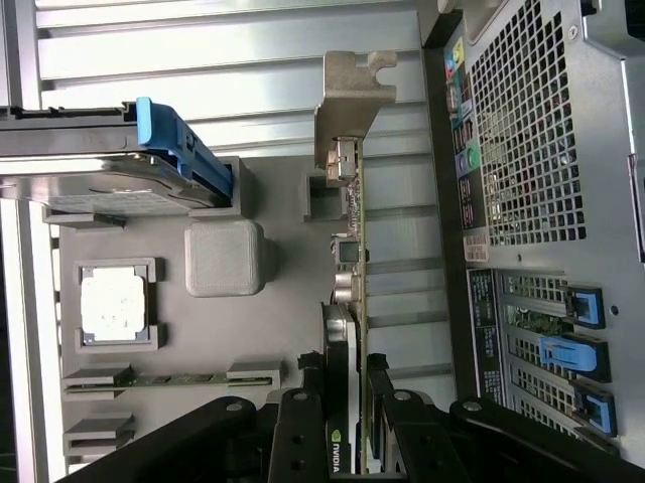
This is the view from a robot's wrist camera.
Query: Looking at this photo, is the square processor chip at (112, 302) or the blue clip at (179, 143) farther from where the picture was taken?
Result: The square processor chip is further away.
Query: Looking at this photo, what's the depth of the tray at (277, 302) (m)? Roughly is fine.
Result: 0.29 m from the camera.
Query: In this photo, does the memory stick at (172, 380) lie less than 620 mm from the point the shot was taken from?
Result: yes
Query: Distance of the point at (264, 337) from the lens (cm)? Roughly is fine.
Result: 29 cm.
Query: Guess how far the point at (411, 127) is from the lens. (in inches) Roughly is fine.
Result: I'd estimate 12 in.
